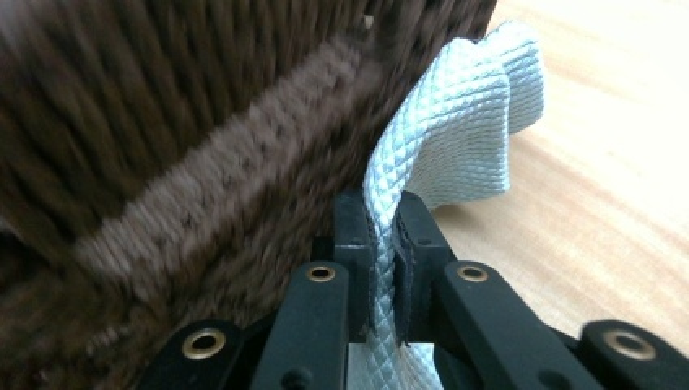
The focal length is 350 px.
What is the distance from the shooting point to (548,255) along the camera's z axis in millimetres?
146

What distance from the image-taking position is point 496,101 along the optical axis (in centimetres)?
9.5

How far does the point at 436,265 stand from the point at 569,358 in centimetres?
3.0

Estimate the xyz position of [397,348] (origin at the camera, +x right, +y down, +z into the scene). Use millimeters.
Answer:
(13, 37, 85)

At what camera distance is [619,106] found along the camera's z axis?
0.184m

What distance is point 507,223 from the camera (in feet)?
0.505

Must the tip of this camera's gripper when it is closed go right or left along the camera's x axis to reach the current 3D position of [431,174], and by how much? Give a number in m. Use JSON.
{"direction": "right", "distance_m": 0.021}

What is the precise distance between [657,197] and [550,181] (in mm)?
46

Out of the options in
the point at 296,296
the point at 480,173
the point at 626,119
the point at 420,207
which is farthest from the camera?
the point at 626,119

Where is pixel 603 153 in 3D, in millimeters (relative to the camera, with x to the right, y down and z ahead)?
(126, -20, 170)

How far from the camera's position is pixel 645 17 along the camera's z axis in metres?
0.218

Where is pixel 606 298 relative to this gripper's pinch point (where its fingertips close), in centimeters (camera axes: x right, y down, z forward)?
(9.4, 3.4, 2.4)

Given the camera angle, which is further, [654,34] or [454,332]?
[654,34]

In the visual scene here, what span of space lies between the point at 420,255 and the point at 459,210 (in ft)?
0.299

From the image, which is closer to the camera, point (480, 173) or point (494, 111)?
point (494, 111)

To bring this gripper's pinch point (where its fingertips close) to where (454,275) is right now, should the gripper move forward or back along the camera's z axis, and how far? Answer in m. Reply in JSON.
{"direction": "back", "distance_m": 0.044}

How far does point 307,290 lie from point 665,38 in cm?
26.7

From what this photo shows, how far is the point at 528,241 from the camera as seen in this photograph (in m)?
0.150

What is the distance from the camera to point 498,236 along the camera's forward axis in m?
0.151

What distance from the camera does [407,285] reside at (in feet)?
0.255

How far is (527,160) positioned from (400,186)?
10.8 centimetres

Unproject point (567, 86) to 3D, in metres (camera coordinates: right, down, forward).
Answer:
(0.123, -0.059, 0.192)

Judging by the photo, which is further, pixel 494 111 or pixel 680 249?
pixel 680 249

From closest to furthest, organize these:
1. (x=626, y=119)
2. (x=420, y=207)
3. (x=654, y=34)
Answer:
(x=420, y=207) < (x=626, y=119) < (x=654, y=34)

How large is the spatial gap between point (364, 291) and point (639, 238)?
0.457ft

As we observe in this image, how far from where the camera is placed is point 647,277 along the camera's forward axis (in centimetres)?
14.0

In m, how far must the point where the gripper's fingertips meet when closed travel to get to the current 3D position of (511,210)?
0.080
